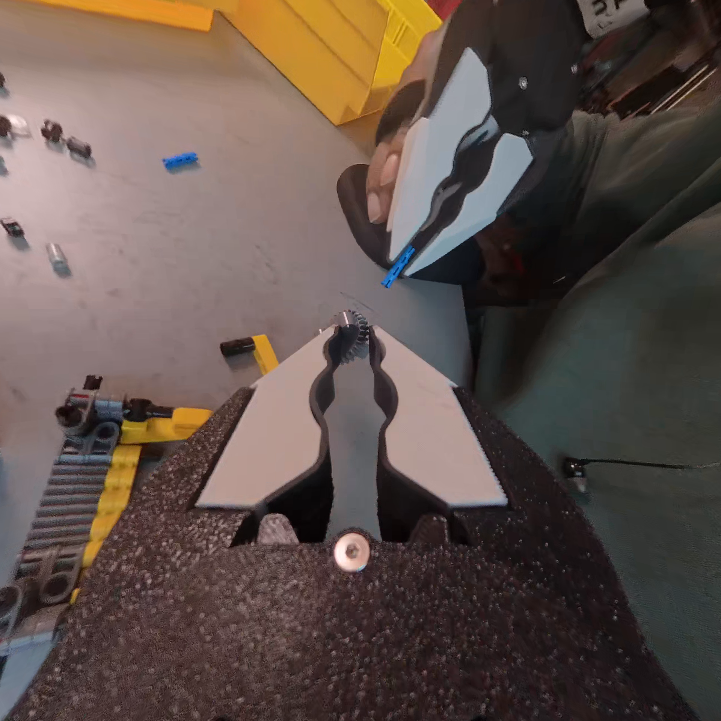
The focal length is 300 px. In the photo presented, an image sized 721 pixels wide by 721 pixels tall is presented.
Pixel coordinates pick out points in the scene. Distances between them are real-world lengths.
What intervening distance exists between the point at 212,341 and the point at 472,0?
0.200 meters

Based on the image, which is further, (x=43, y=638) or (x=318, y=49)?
(x=318, y=49)

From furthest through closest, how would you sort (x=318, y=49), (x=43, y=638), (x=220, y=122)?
(x=318, y=49) > (x=220, y=122) > (x=43, y=638)

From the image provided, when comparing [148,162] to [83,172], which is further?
[148,162]

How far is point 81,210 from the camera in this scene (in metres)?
0.153

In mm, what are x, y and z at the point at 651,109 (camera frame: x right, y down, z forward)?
(2677, -2314, 2784)

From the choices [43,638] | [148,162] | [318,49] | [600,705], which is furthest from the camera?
[318,49]

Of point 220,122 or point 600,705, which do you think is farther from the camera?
point 220,122

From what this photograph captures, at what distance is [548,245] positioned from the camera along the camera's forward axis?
1.250 ft

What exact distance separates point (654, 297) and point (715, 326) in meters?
0.037

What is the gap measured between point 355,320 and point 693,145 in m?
0.342

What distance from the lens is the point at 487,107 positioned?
5.88 inches

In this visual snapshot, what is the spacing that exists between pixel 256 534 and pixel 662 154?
0.423 meters

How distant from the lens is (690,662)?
13.7cm

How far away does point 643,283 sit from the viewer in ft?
0.699

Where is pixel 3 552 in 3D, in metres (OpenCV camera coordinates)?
(-0.112, 0.061, 0.095)

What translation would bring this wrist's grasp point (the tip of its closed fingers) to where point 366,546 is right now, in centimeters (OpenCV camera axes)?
(0.1, 4.7, -9.9)

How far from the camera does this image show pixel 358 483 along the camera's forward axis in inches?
6.70

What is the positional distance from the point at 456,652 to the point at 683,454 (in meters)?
0.201

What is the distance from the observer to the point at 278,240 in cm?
21.7

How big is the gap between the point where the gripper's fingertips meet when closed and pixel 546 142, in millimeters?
153

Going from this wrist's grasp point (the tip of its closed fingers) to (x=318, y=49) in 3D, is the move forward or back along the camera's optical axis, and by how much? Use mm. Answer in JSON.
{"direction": "forward", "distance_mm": 138}

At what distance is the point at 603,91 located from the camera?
3.472 metres

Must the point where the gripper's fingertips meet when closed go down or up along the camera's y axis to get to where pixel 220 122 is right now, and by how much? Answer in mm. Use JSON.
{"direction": "up", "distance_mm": 173}

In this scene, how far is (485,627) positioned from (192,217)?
0.745ft

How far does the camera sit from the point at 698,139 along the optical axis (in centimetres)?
25.0

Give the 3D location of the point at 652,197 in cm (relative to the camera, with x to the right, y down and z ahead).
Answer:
(27.4, -15.3, 28.4)
